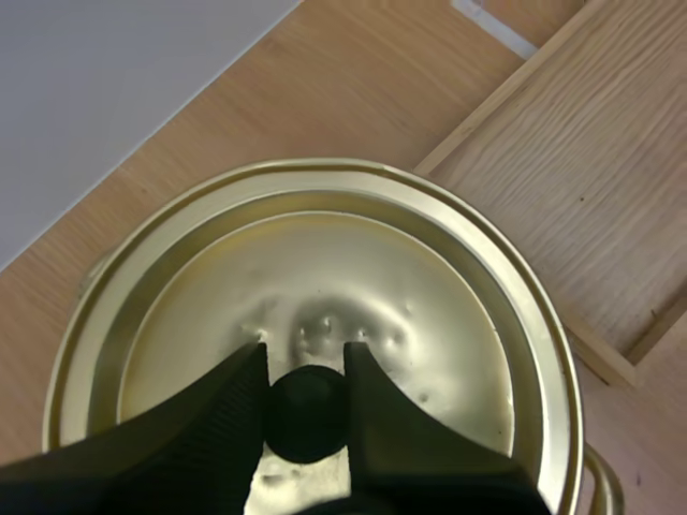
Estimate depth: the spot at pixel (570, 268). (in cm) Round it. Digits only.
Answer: 23
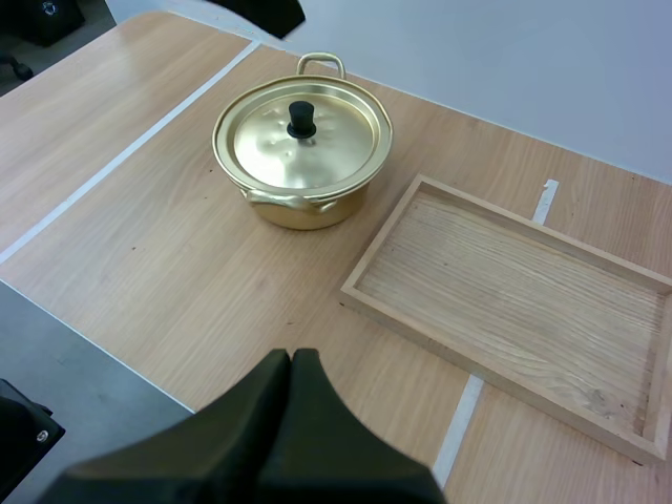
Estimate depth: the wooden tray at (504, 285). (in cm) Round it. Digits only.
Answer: 37
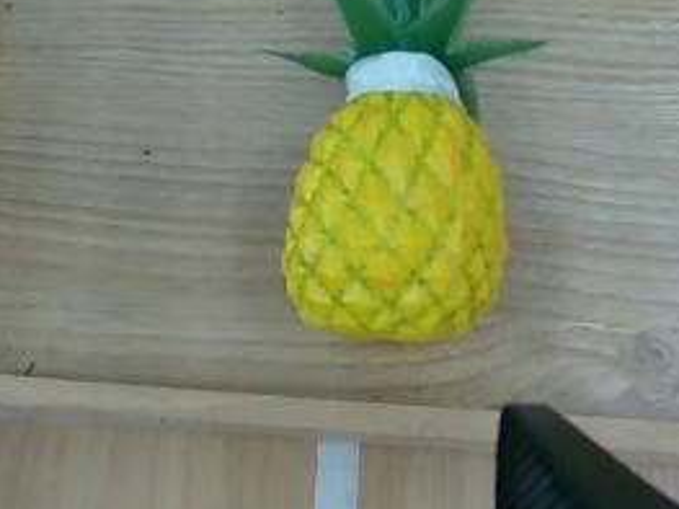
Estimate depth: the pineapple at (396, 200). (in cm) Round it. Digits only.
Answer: 24
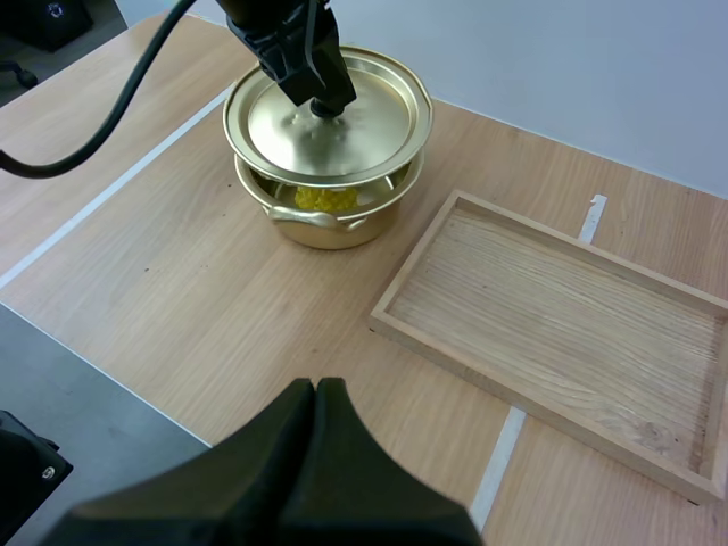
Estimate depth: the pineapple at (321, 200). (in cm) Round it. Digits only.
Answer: 35
